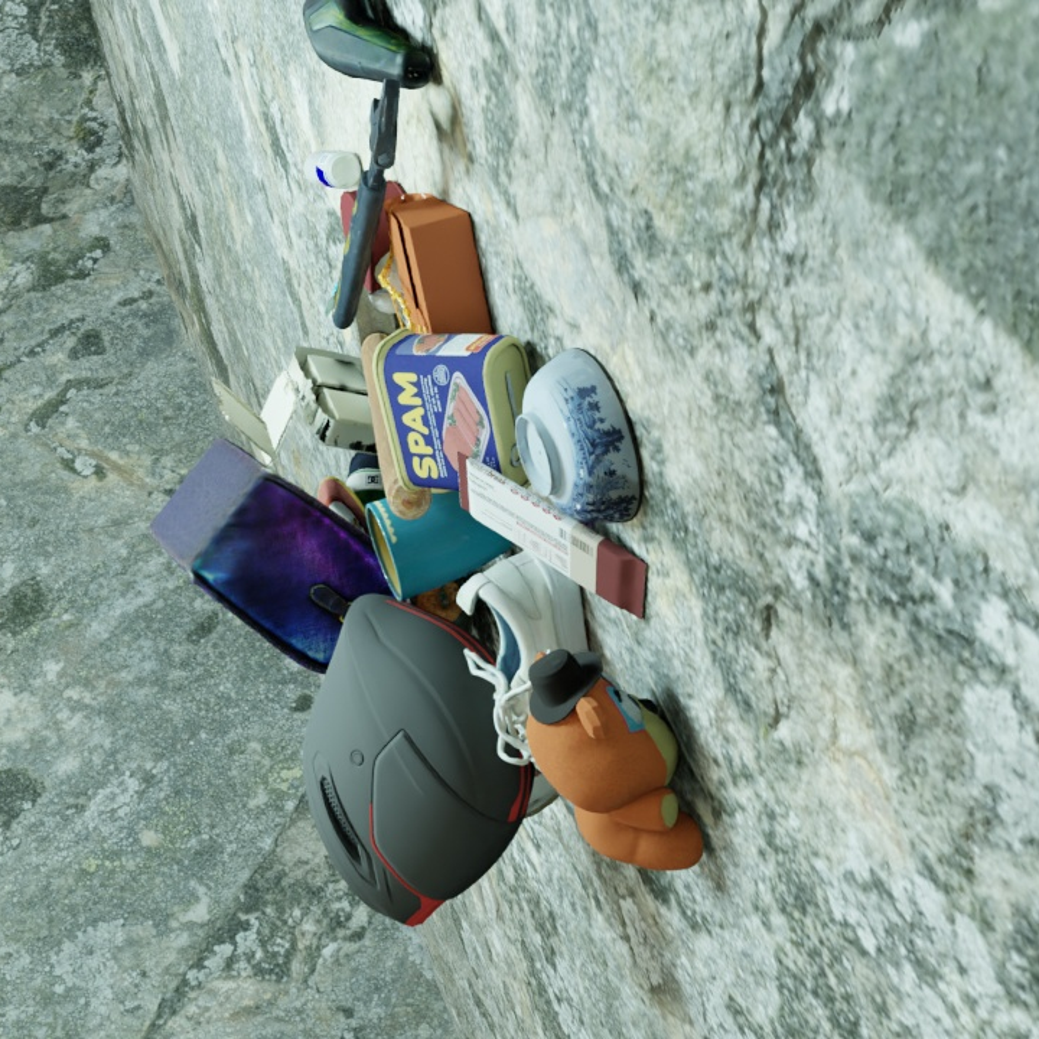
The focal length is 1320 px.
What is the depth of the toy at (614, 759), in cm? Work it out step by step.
Opposite edges: (542, 653), (684, 869)
Physical span ≈ 17.1 cm
Apparent span = sqrt((684 - 542)^2 + (869 - 653)^2) = 258 px
Depth = focal length * physical span / apparent span = 1320 * 17.1 / 258 = 87.5 cm
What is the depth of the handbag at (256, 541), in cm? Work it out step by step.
Opposite edges: (205, 451), (388, 594)
Physical span ≈ 21.1 cm
Apparent span = sqrt((388 - 205)^2 + (594 - 451)^2) = 232 px
Depth = focal length * physical span / apparent span = 1320 * 21.1 / 232 = 120.1 cm
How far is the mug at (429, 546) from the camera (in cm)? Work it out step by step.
Opposite edges: (391, 591), (511, 544)
Physical span ≈ 10.7 cm
Apparent span = sqrt((511 - 391)^2 + (591 - 544)^2) = 129 px
Depth = focal length * physical span / apparent span = 1320 * 10.7 / 129 = 109.5 cm
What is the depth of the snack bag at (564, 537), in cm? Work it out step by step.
Opposite edges: (460, 482), (646, 592)
Physical span ≈ 14.2 cm
Apparent span = sqrt((646 - 460)^2 + (592 - 482)^2) = 216 px
Depth = focal length * physical span / apparent span = 1320 * 14.2 / 216 = 86.8 cm
